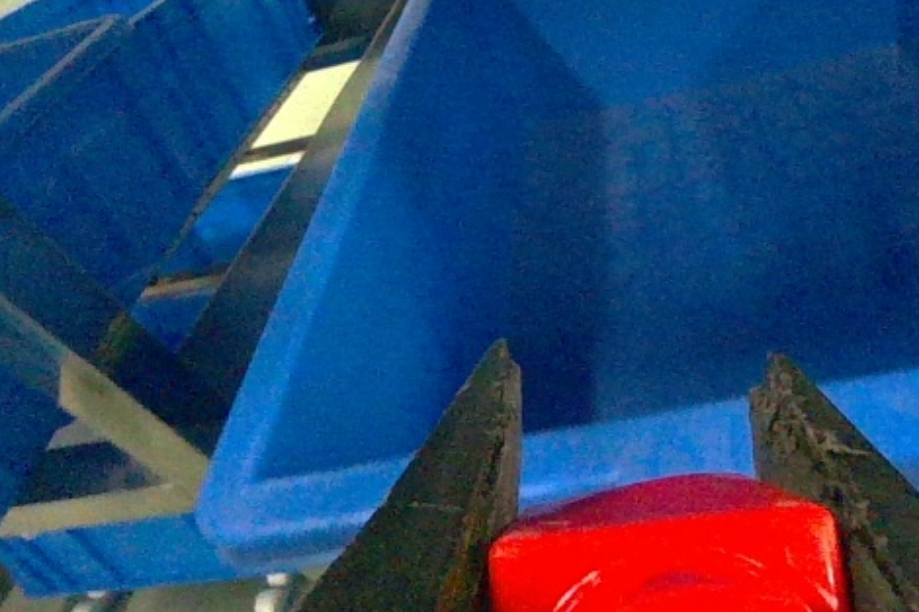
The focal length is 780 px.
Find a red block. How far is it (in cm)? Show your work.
Location: (667, 569)
Edge pixels: (489, 560), (843, 560)
Apparent size = 843 - 489 = 354 px
Physical size ≈ 3.2 cm
Distance = focal length * physical size / apparent size = 780 * 3.2 / 354 = 7.1 cm
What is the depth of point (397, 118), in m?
0.378
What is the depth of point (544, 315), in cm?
49.1
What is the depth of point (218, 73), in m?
0.817
